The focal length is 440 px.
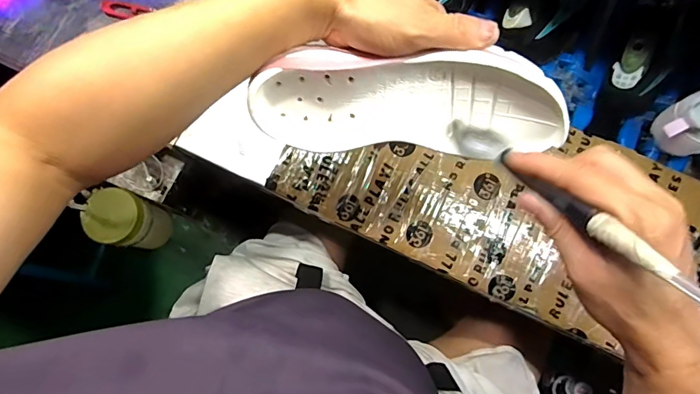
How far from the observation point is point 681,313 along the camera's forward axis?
25.0 centimetres

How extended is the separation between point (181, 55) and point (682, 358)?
0.350 meters

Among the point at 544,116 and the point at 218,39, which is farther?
the point at 544,116

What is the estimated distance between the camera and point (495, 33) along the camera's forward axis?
0.308 metres

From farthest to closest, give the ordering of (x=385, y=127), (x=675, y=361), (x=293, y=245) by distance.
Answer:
(x=293, y=245) > (x=385, y=127) > (x=675, y=361)

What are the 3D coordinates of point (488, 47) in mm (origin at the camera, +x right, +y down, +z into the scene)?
(99, -107, 317)

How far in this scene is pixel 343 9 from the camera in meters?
0.295

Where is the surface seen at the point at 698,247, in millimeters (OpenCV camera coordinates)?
(426, 62, 543)

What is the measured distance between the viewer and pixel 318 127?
365mm

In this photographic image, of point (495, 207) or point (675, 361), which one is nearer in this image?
point (675, 361)

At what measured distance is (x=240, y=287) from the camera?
0.557 meters

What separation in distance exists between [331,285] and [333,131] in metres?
0.309

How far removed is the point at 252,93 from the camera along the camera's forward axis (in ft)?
1.091

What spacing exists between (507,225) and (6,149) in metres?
0.488

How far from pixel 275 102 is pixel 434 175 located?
0.261 m

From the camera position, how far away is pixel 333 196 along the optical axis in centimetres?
54.7

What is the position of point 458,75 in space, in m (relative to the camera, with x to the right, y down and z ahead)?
(0.081, -0.091, 0.332)

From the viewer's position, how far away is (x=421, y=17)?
0.972 ft

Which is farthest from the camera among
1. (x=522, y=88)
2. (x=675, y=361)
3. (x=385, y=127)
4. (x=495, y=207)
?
(x=495, y=207)

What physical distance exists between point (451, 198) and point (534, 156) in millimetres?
263

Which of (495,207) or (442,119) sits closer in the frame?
(442,119)

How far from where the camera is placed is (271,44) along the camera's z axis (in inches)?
12.32

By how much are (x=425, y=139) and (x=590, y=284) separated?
0.161 meters
